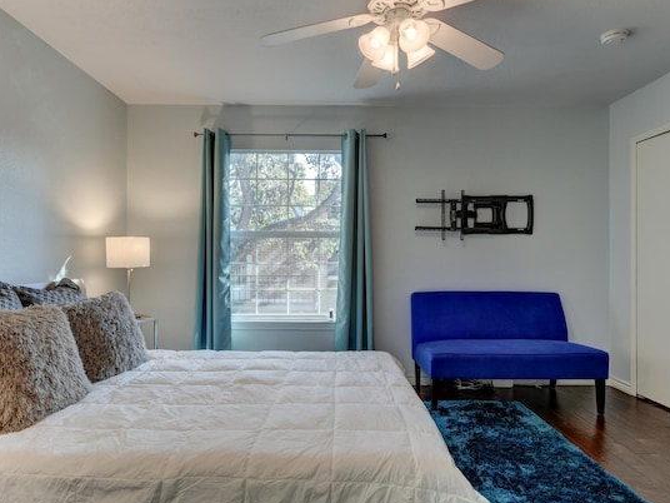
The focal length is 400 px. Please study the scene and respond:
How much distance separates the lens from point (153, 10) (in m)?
2.21

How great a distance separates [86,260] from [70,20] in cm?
163

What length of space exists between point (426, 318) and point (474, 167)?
1.44 metres

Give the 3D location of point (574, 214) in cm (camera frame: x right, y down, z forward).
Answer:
(217, -33, 364)

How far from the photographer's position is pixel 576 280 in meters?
3.63

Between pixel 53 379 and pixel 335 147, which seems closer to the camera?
pixel 53 379

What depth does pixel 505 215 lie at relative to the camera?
11.9 ft

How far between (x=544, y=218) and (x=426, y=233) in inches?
42.3

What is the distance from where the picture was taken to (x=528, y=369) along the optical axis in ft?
9.37

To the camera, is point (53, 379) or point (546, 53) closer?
point (53, 379)

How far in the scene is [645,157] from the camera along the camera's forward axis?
3266 mm

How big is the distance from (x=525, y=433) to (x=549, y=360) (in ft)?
1.89

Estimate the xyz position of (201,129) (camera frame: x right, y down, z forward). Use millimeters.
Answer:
(-1206, -1104, 3651)

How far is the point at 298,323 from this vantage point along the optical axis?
3604mm

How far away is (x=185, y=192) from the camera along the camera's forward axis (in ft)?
11.9

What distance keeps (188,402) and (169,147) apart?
2.64 m

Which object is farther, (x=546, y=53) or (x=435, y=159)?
(x=435, y=159)

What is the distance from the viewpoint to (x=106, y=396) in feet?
5.74

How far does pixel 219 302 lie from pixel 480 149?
270 centimetres

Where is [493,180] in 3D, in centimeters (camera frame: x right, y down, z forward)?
(144, -64, 365)

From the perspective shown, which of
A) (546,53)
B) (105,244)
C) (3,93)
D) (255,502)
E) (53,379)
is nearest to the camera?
(255,502)

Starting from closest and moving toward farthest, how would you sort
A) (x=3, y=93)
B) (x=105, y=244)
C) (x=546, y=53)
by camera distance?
(x=3, y=93) < (x=546, y=53) < (x=105, y=244)

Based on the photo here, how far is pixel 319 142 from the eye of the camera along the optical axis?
144 inches
